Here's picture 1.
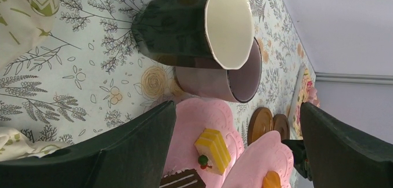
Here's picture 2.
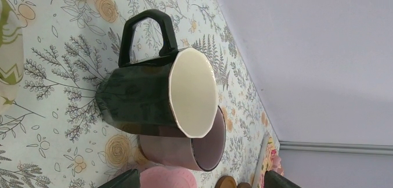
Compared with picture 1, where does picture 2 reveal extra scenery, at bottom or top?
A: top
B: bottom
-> A: top
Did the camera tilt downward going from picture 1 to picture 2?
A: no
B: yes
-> A: no
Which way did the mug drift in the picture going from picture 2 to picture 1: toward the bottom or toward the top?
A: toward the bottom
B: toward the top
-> B: toward the top
